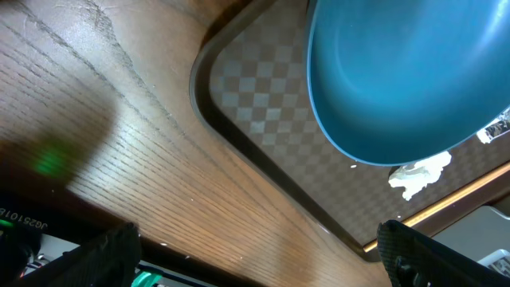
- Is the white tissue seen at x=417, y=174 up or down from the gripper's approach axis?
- Down
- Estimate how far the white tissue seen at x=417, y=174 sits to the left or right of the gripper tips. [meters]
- Right by 0.181 m
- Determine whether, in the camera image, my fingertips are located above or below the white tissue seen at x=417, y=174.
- Below
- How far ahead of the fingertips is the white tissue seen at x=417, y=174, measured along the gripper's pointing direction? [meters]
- ~0.174 m
